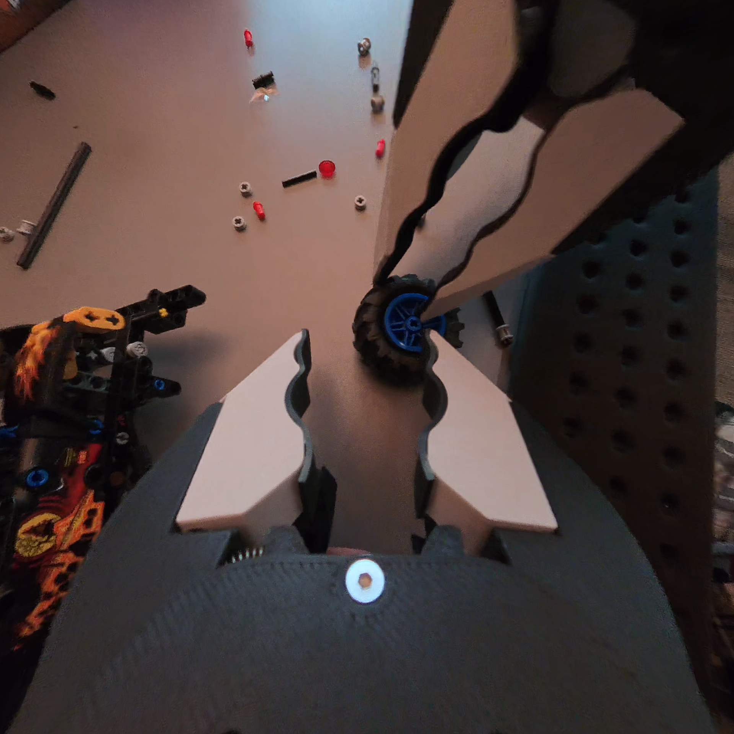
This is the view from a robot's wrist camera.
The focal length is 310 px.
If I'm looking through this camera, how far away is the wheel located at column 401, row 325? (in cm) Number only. 15.4
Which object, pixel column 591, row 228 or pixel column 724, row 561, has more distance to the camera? pixel column 724, row 561
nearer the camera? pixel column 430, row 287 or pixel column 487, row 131 pixel column 430, row 287
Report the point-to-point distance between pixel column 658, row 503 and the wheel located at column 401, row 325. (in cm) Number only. 14.1
